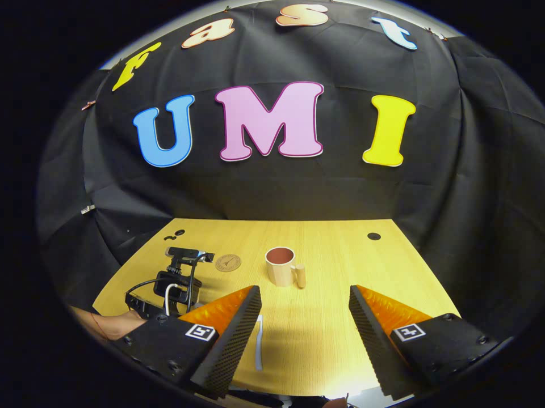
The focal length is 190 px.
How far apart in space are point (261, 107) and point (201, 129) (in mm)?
239

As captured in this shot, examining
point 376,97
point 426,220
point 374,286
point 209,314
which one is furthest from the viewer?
point 426,220

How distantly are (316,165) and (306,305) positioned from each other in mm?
503

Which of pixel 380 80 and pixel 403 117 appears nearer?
pixel 380 80

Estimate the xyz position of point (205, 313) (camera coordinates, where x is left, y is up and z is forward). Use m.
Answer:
(0.050, -0.083, 0.098)

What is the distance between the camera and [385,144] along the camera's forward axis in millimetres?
525

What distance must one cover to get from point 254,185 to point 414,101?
0.718 meters

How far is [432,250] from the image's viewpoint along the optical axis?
54.5 centimetres

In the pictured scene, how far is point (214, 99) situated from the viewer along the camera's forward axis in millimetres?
527

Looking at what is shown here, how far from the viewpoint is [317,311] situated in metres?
0.342

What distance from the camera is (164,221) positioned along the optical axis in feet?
2.949

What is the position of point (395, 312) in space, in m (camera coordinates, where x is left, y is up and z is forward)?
(-0.074, -0.079, 0.076)

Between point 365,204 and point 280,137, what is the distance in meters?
0.447

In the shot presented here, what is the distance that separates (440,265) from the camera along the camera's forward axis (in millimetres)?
489

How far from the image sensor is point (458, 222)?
1.400 feet

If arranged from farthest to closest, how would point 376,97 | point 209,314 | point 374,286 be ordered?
1. point 376,97
2. point 374,286
3. point 209,314

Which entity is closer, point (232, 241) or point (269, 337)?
point (269, 337)

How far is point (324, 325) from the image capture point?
0.984 feet

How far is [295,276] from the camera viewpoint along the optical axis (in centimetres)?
44.7

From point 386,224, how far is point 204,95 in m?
0.938

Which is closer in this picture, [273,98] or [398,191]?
[273,98]

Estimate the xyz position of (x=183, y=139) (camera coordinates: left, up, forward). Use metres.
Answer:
(0.354, 0.276, 0.602)

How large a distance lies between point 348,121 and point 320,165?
20.4 cm
